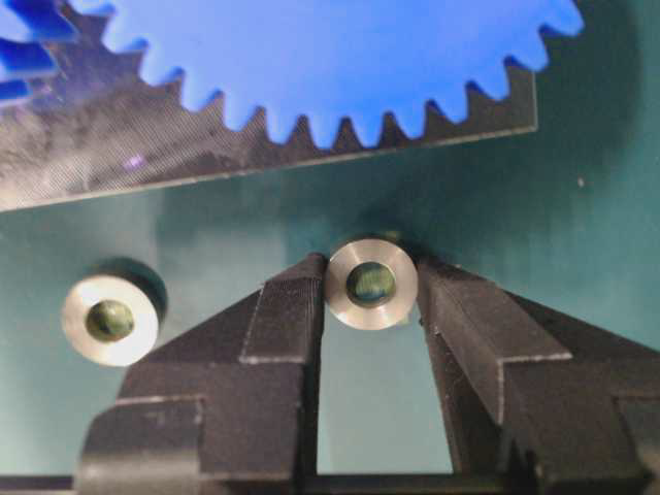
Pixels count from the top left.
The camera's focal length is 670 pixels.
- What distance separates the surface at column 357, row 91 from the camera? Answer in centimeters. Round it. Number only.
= 9
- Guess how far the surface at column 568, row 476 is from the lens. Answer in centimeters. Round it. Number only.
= 7
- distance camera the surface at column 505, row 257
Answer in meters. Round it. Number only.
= 0.17
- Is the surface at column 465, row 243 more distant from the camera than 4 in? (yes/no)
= yes
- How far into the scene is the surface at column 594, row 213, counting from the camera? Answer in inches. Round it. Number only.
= 6
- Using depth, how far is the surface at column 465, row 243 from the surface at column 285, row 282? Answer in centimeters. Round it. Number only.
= 5
